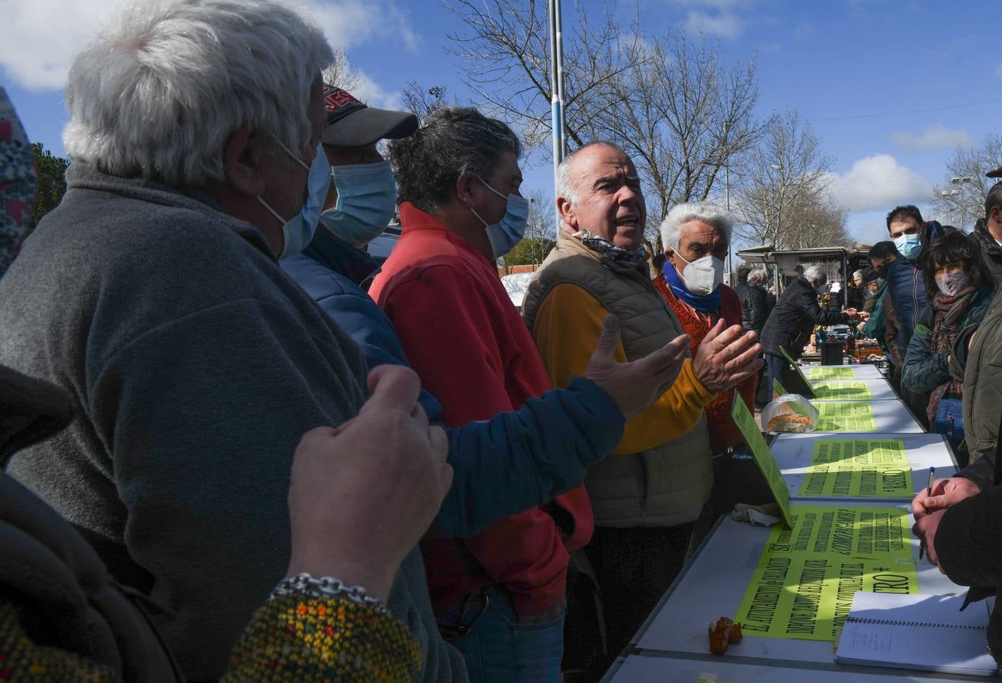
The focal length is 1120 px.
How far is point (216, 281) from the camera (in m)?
1.267
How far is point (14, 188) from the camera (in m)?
1.089
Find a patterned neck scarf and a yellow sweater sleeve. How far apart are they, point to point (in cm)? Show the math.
Patterned neck scarf: at (947, 340), depth ≈ 402.5 cm
Yellow sweater sleeve: at (572, 357), depth ≈ 246.3 cm
Difference in the image plane ≈ 144.9 cm
Depth difference = 402.5 - 246.3 = 156.2 cm
Total distance = √(difference in the image plane² + depth difference²) = √(144.9² + 156.2²) = 213.1 cm
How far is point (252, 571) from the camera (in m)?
1.238
